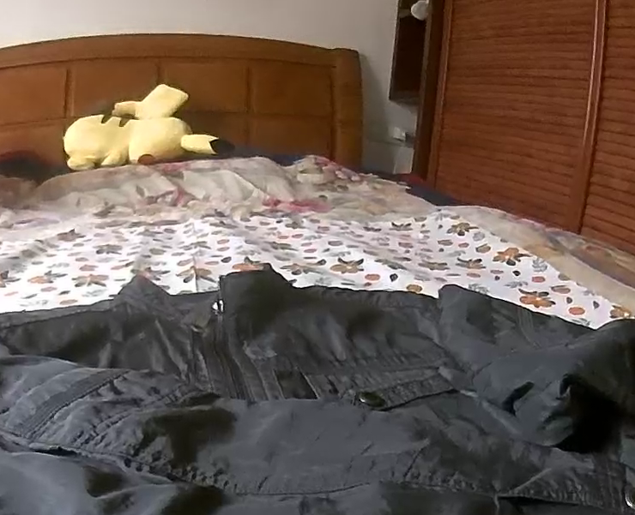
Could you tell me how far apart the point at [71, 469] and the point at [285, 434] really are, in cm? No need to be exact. 13 centimeters
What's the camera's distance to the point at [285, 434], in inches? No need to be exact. 12 inches
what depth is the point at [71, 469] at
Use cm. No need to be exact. 24 centimeters
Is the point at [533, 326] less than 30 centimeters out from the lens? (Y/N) N
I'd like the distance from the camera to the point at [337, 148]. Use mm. 2027 millimeters
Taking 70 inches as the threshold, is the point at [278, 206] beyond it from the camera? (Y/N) N
